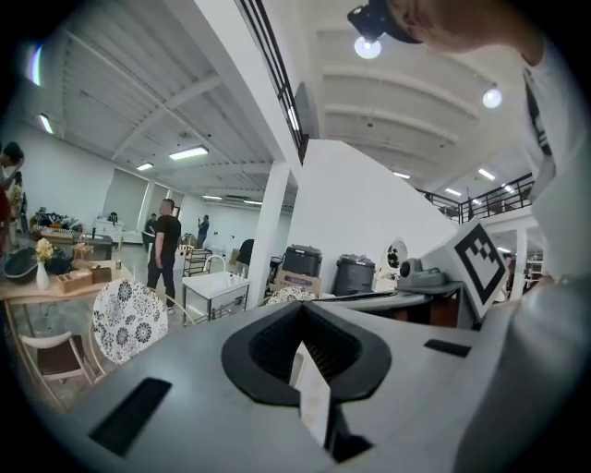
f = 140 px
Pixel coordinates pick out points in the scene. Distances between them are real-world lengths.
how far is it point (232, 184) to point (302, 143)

2.63 metres

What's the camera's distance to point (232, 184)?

4.24 metres

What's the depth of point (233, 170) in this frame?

2.83 metres

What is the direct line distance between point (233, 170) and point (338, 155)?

2.41 metres

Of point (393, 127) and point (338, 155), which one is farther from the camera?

Point (393, 127)

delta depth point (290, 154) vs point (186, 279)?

0.91 metres

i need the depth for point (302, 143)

3.09 metres

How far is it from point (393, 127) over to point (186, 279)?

7.00 metres

